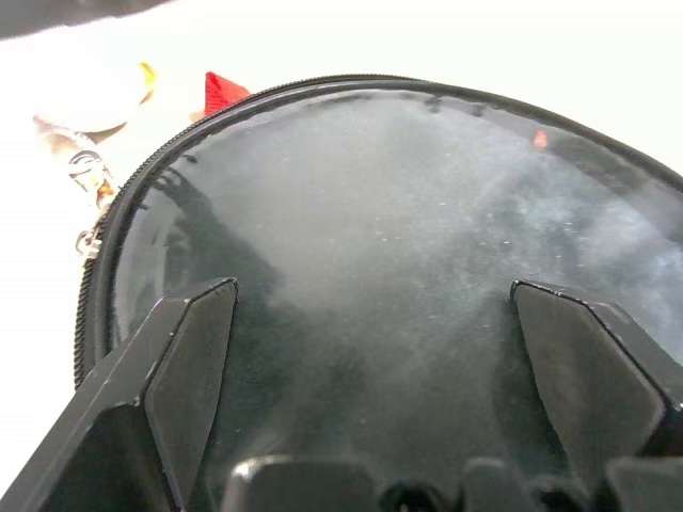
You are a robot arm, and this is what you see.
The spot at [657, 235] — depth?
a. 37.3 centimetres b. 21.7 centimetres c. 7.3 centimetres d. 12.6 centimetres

d

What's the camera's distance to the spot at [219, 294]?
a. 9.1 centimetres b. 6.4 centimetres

a

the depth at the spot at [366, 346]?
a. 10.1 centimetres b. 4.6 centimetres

a

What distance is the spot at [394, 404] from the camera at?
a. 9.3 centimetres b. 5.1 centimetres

a

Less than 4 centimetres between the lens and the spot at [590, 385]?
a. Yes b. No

b

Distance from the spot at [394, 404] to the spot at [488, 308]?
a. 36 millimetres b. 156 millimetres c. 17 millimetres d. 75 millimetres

a

